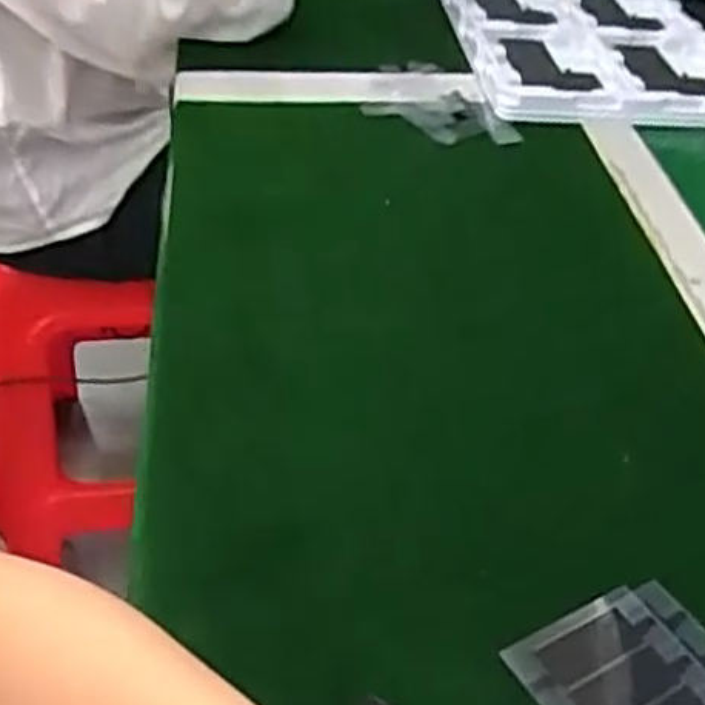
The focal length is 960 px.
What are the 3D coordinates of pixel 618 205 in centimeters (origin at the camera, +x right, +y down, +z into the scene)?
(17.9, -9.9, 64.3)

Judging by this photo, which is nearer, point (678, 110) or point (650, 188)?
point (650, 188)

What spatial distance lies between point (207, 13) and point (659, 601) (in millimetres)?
659

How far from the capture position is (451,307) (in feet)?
2.207

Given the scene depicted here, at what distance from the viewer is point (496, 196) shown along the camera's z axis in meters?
0.693

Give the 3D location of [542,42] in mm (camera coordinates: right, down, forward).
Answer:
(165, -266, 837)

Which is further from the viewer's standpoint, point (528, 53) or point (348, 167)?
point (528, 53)

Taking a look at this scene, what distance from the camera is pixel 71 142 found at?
3.145 feet

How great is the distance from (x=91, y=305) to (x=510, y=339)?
540 mm

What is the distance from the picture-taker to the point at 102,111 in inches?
37.88

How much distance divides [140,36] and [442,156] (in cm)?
31.7

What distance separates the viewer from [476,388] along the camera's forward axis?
71.3cm

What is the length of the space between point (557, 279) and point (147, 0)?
17.51 inches

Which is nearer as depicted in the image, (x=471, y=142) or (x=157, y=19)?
(x=471, y=142)

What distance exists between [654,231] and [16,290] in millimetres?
732

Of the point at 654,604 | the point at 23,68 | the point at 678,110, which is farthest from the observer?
the point at 23,68

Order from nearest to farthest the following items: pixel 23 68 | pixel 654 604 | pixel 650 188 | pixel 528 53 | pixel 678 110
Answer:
pixel 654 604, pixel 650 188, pixel 678 110, pixel 528 53, pixel 23 68

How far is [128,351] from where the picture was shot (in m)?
1.586

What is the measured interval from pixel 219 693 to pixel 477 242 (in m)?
0.412

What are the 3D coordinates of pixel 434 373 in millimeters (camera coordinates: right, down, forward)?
(62, 16, 717)

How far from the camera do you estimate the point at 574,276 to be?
0.653 meters

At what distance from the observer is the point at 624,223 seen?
2.095 feet

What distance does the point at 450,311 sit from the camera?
2.212 ft
